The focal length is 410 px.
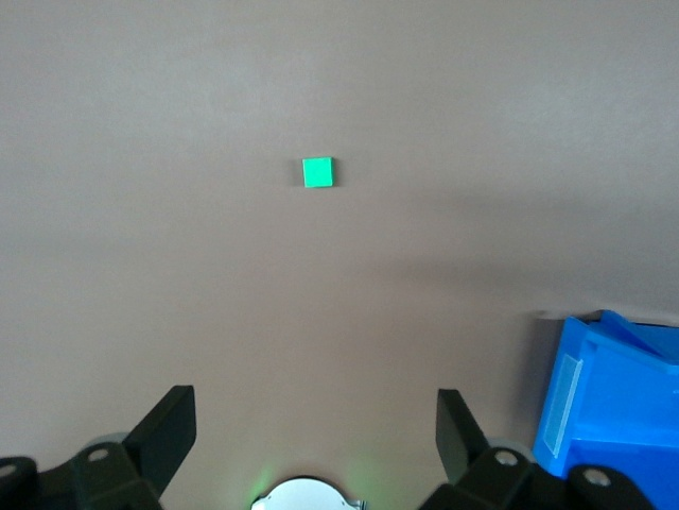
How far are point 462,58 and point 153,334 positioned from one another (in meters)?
0.57

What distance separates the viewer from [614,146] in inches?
20.06

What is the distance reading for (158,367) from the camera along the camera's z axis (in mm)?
626

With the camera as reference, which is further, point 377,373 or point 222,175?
point 377,373

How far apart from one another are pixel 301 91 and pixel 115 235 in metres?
0.33

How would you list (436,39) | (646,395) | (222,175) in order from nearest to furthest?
(436,39) < (222,175) < (646,395)

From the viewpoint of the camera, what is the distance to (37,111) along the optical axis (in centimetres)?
52.8

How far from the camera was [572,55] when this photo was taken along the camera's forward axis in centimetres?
48.6

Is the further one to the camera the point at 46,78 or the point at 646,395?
the point at 646,395

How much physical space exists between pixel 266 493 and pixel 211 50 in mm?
673

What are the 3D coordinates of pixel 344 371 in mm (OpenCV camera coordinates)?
(2, 166, 612)

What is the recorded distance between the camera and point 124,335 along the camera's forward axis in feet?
2.01

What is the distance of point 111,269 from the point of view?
585 millimetres

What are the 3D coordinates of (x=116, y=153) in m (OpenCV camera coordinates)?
(-0.299, -0.140, 0.539)

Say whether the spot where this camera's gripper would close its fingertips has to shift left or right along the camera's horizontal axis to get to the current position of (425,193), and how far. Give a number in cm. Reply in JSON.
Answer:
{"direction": "right", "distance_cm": 11.9}

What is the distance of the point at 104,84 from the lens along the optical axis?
0.52 metres

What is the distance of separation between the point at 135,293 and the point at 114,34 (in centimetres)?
33.9

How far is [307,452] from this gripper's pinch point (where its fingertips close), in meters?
0.55

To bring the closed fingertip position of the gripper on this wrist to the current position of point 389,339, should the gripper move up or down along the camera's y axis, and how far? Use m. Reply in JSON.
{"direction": "down", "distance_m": 0.053}

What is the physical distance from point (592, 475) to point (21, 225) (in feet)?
2.31

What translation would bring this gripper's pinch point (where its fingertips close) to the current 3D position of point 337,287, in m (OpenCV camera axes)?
(0.003, -0.023, 0.413)

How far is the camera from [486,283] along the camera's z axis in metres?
0.56

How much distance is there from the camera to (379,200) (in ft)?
1.78

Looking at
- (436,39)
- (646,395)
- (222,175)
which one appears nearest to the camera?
(436,39)

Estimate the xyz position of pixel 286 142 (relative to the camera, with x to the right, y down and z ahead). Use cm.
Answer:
(-7.2, -14.9, 52.7)

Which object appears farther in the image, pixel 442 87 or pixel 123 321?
pixel 123 321

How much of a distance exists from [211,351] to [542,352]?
1.590 feet
